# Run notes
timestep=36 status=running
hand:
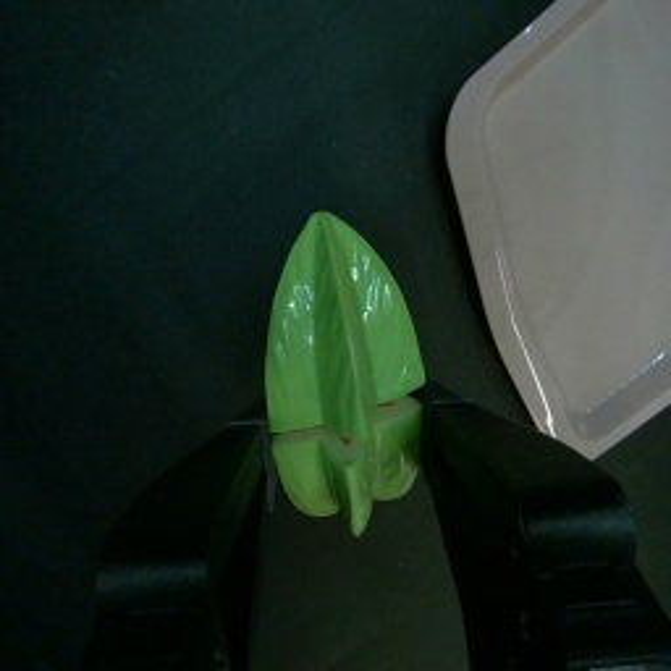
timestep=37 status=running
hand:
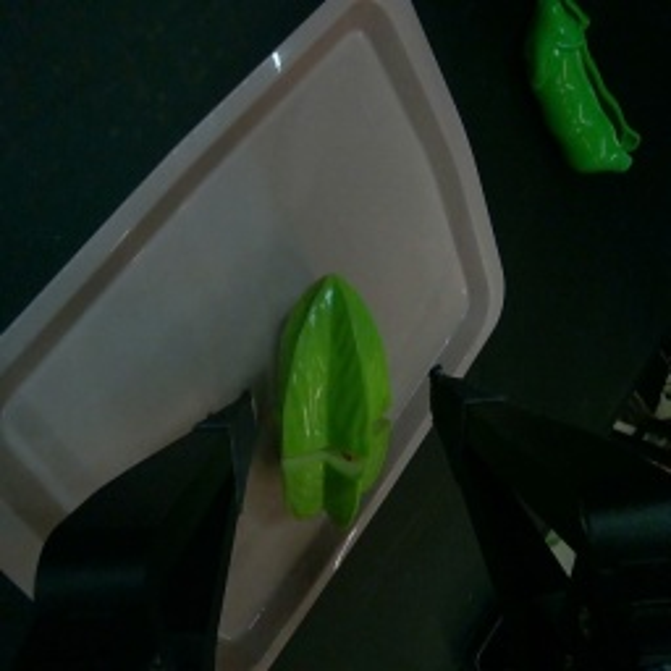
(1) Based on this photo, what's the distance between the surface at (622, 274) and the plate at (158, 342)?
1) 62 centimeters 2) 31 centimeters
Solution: 2) 31 centimeters
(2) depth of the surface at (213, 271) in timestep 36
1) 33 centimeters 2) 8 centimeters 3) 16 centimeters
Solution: 3) 16 centimeters
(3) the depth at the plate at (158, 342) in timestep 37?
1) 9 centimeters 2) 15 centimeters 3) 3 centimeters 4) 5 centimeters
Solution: 2) 15 centimeters
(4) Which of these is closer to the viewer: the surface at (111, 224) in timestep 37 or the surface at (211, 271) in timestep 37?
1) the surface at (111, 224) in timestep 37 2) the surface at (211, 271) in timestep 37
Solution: 1) the surface at (111, 224) in timestep 37
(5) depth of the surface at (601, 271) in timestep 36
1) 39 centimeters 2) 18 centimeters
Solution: 2) 18 centimeters
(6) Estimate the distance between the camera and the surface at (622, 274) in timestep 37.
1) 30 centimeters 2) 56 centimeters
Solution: 1) 30 centimeters
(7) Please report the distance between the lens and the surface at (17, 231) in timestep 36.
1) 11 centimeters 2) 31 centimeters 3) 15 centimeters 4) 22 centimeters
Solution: 3) 15 centimeters
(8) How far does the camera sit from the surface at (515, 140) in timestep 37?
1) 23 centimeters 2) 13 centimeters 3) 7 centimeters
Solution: 1) 23 centimeters
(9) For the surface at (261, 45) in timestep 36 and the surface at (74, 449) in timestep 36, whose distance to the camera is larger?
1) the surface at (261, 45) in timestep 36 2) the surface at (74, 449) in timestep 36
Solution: 2) the surface at (74, 449) in timestep 36
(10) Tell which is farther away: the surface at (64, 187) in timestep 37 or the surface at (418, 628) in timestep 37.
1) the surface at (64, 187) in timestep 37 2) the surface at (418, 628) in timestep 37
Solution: 2) the surface at (418, 628) in timestep 37
